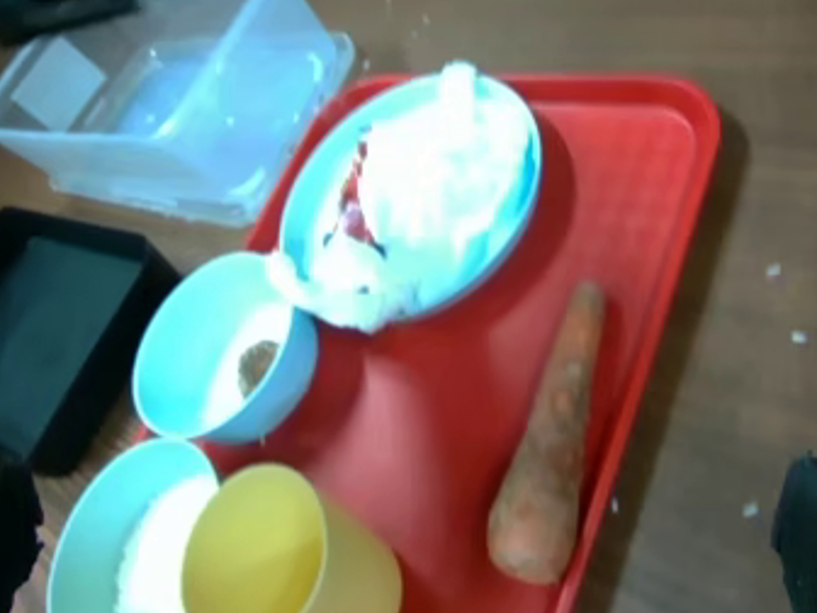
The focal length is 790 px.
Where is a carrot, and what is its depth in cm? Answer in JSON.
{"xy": [533, 521], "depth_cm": 32.5}
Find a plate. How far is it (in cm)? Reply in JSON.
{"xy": [317, 186], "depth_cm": 55.2}
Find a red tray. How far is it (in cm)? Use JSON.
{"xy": [397, 436], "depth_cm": 42.1}
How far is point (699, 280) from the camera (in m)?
0.388
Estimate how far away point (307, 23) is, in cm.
61.6
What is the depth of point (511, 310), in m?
0.430
